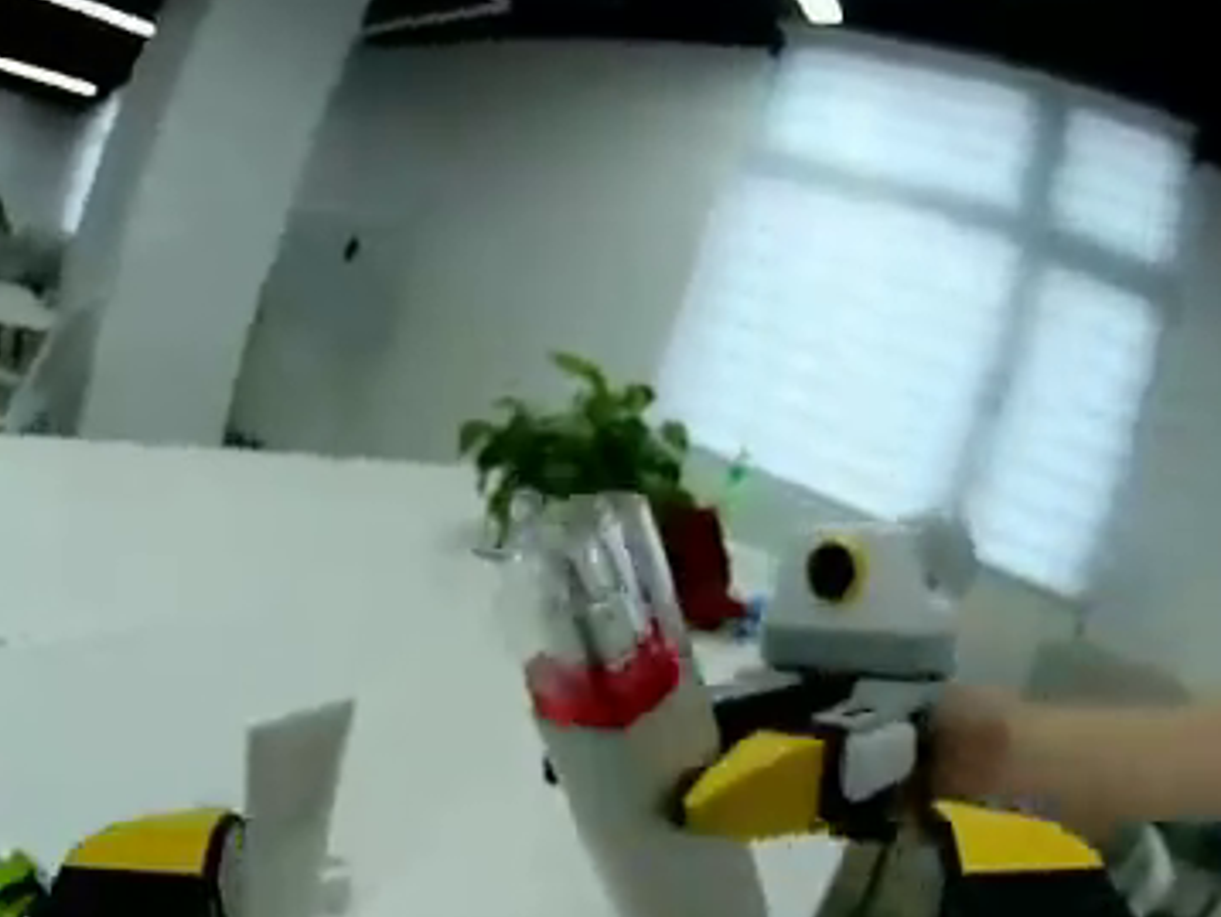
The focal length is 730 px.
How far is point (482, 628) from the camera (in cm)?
88.9
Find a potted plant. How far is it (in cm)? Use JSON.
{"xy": [595, 444], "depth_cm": 109.3}
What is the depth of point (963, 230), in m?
2.200
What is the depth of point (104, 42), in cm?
398.4
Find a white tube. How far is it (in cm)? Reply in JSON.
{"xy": [291, 758], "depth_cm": 26.2}
